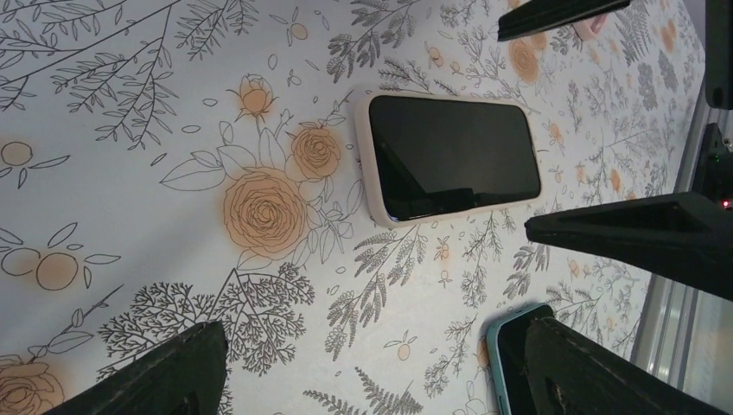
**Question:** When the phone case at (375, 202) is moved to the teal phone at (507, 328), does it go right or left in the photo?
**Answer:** Right

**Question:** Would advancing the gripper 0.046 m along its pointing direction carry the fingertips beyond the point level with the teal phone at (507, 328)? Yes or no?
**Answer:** No

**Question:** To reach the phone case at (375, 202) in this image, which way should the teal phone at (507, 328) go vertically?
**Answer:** Up

